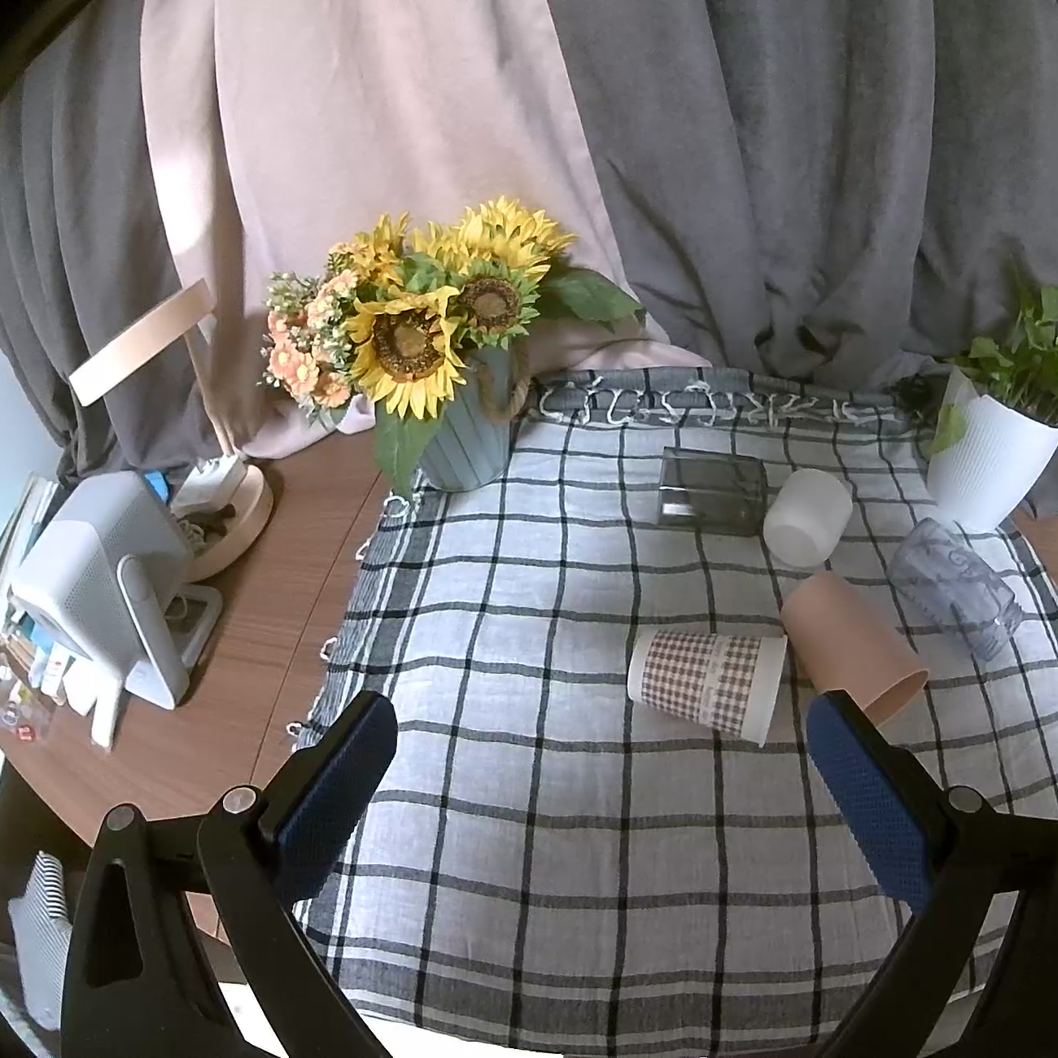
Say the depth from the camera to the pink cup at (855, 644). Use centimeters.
28.7 cm
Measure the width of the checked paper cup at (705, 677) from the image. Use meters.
0.057 m
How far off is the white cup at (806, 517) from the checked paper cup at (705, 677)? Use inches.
6.6 in
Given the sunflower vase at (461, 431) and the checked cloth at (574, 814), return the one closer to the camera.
the checked cloth
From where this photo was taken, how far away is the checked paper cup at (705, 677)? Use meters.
0.289 m
